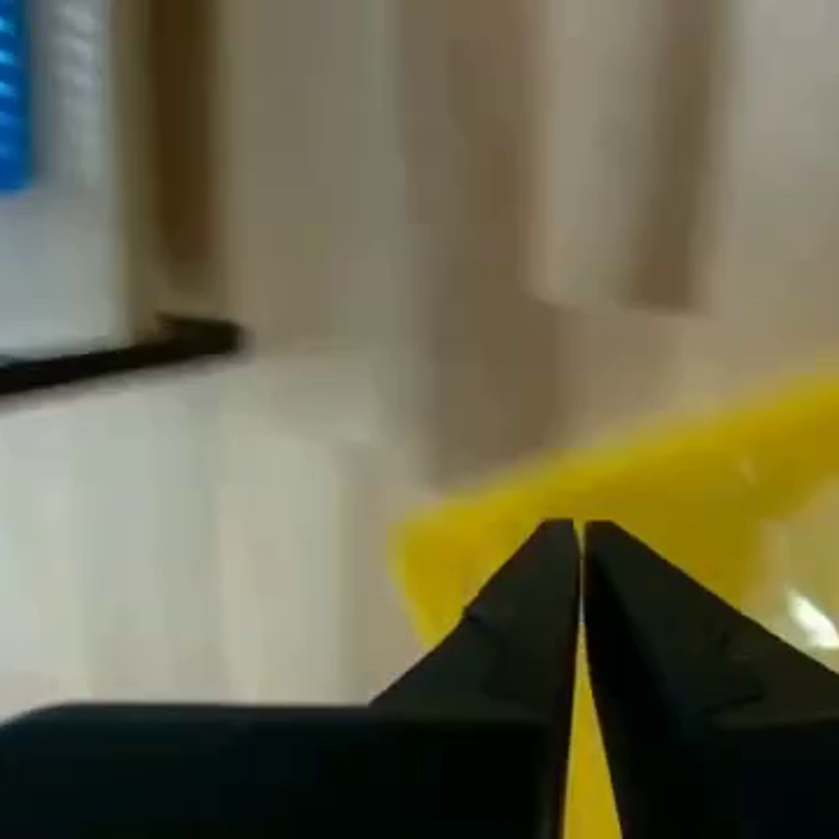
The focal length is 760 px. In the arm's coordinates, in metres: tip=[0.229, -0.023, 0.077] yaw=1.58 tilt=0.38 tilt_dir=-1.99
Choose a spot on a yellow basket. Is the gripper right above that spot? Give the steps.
Yellow basket: at (774, 560)
Where the gripper would land: (686, 437)
Gap right in the picture ≈ 0.024 m
Gap up in the picture ≈ -0.031 m
Picture right, in the arm's axes = (cos(yaw), sin(yaw)) = (cos(1.58), sin(1.58)) = (-0.009, 1.000)
Picture up, in the arm's axes = (-sin(yaw), cos(yaw)) = (-1.000, -0.009)
Move = gap right · picture right + gap up · picture up = 0.024 · (-0.009, 1.000) + (-0.031) · (-1.000, -0.009) = (0.031, 0.024) m
Target = tip + move = (0.229, -0.023) + (0.031, 0.024) = (0.260, 0.001) m
Distance to move = √(0.031² + 0.024²) = 0.039 m
Lined up (within 0.02 m)? 0.039 ≥ 0.02, so no
